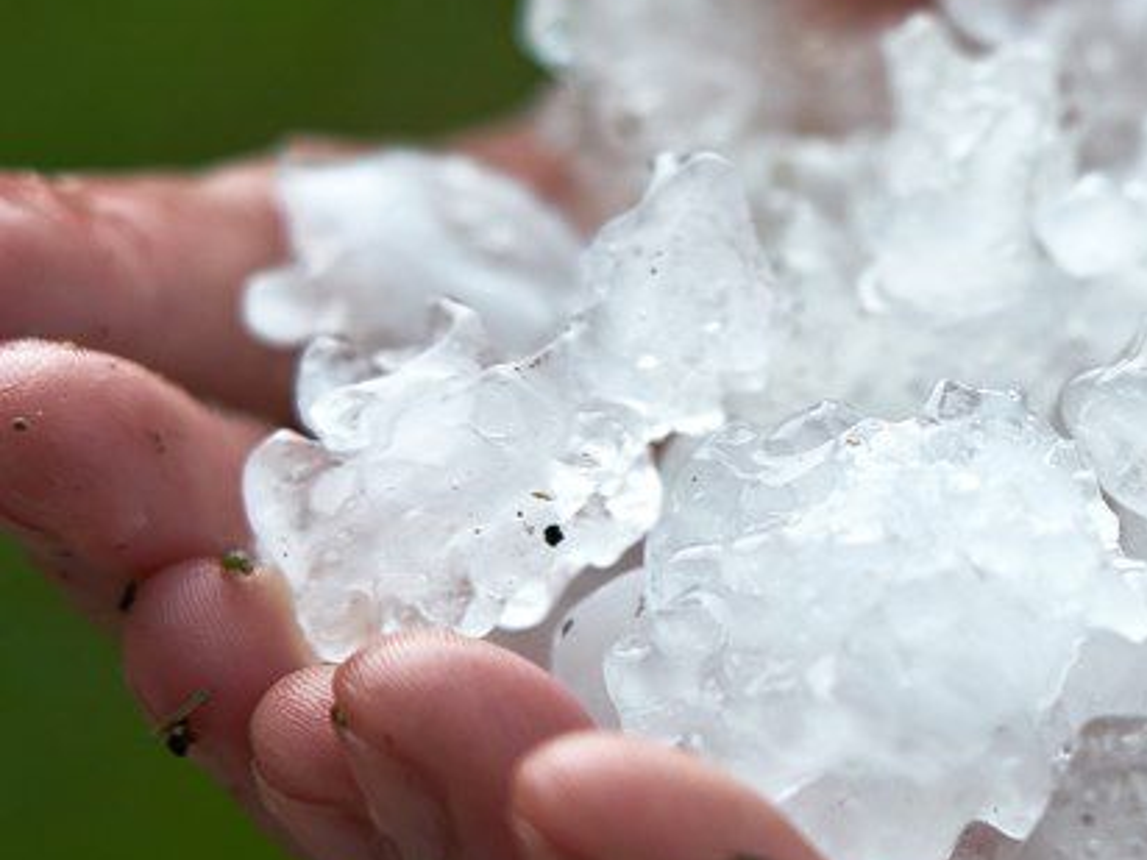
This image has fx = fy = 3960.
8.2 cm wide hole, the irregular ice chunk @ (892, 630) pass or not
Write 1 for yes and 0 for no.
1
